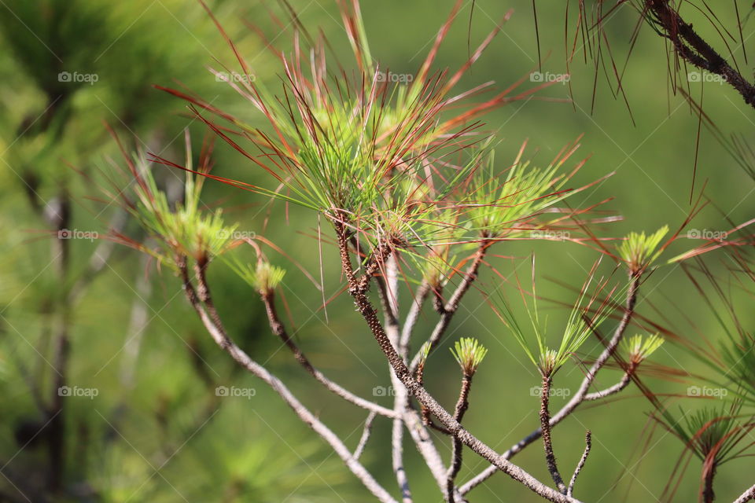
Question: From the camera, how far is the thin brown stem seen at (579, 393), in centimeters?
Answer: Around 77.6 centimeters.

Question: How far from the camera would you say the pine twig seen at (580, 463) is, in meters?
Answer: It's roughly 0.693 meters from the lens.

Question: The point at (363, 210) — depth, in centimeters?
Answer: Estimated at 72.8 centimeters.

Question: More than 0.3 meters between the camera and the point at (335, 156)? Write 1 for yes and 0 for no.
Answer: 1

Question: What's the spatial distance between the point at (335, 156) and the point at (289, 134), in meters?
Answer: Around 0.044 meters, point to point.

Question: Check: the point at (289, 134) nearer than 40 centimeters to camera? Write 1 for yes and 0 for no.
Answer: 0

